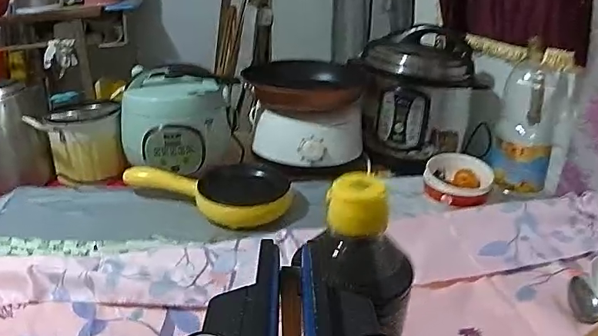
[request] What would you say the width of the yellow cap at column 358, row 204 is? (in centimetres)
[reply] 3
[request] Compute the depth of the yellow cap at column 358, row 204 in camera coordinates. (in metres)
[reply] 0.25
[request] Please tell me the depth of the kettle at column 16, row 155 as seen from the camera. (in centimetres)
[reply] 83
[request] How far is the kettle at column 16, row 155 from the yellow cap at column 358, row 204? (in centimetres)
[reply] 82
